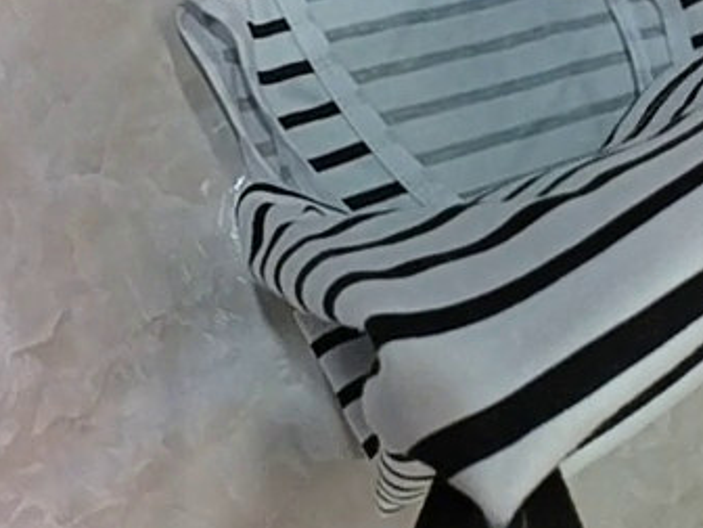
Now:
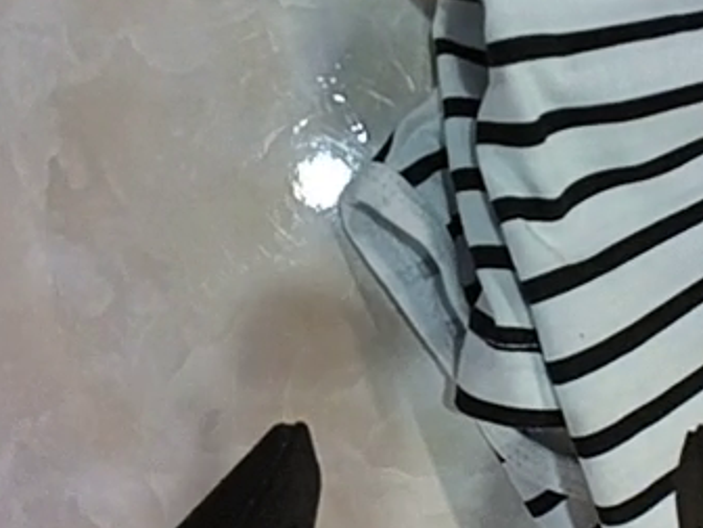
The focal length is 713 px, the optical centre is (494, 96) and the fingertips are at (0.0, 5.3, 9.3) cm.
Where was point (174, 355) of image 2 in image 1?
[39, 111]
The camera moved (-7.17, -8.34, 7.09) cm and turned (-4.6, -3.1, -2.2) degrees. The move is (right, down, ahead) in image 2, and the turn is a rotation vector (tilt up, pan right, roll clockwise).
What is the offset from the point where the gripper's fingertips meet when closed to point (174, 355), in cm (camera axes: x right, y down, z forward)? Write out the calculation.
In image 1: (39, 111)
Lens distortion: too large to triangulate
Depth by eye ≈ 15.9 cm
Right of the camera ≈ -8.1 cm
Down from the camera ≈ 6.5 cm
From the fingertips = (right, down, depth) - fingertips = (-8.1, 6.5, 15.9) - (0.0, 5.3, 9.3) = (-8.1, 1.2, 6.6) cm
Between the fingers? no
